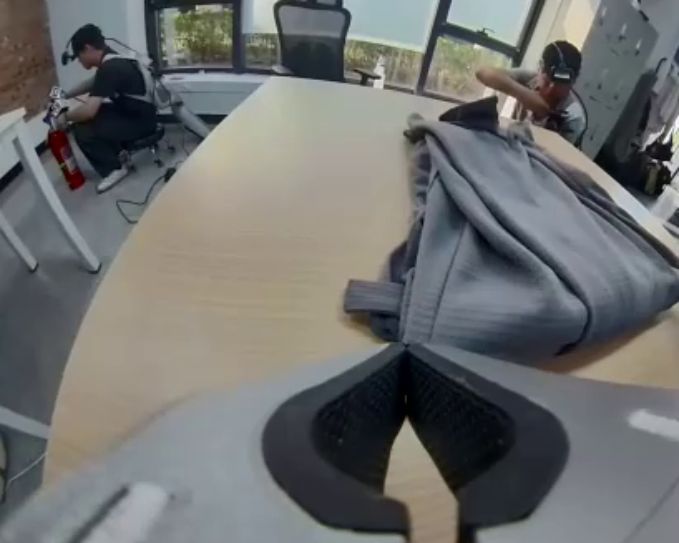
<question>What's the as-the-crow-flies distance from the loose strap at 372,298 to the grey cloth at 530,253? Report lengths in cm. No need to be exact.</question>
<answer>13 cm</answer>
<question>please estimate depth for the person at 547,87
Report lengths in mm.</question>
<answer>631 mm</answer>
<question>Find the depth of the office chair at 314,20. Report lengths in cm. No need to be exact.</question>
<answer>110 cm</answer>
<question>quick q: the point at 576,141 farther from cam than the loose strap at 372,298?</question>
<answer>Yes</answer>
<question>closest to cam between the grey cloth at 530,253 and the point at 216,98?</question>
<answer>The grey cloth at 530,253</answer>
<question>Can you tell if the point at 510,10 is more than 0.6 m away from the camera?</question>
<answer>Yes</answer>
